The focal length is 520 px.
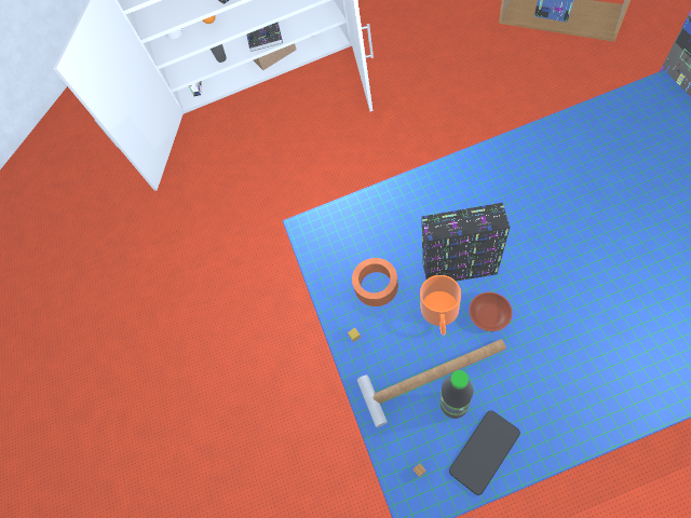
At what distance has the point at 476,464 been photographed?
1061mm

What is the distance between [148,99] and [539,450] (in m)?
2.025

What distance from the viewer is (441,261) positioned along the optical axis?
3.773ft

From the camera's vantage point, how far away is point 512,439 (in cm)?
107.2

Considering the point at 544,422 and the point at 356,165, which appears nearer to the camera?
the point at 544,422

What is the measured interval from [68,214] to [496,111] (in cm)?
196.7

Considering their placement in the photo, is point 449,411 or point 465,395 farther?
point 449,411

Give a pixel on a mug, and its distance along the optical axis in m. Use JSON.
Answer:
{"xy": [439, 299], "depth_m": 1.235}

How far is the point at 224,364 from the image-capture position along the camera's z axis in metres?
1.936

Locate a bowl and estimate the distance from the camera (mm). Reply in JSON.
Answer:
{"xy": [490, 311], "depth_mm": 1205}

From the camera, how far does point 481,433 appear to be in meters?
1.086

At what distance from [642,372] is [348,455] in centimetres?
97.4

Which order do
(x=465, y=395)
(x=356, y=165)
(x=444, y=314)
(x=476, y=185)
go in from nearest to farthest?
(x=465, y=395), (x=444, y=314), (x=476, y=185), (x=356, y=165)

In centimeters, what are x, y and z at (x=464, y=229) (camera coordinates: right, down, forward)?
(24.2, -6.0, 105.7)

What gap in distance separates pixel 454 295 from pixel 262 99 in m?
1.678

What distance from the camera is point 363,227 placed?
1359mm

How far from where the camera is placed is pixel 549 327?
1.173m

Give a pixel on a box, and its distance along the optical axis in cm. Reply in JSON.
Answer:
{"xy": [464, 242], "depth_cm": 108.1}

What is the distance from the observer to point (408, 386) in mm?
1135

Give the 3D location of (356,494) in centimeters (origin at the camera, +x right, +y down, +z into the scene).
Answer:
(3.6, 75.7, 167.3)
